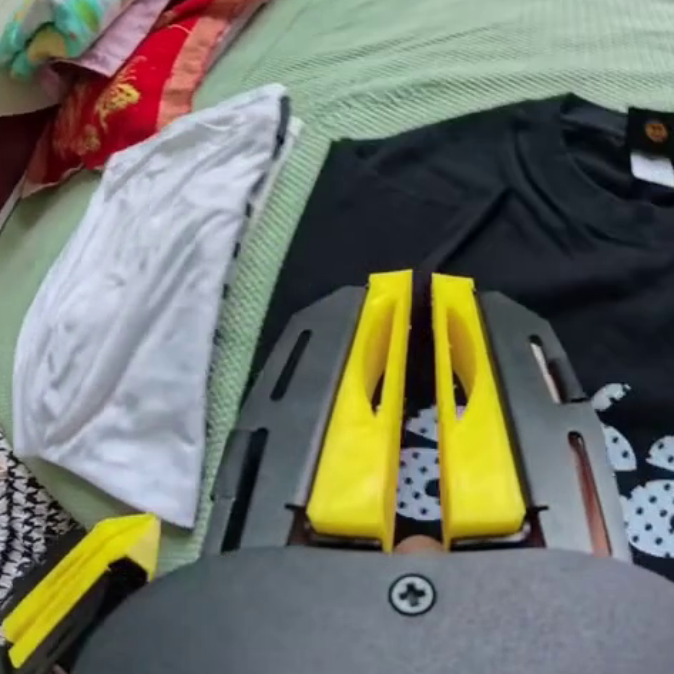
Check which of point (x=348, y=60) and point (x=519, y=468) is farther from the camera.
point (x=348, y=60)

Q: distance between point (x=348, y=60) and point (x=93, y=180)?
approximately 421 mm

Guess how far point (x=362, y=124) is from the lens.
approximately 314 mm

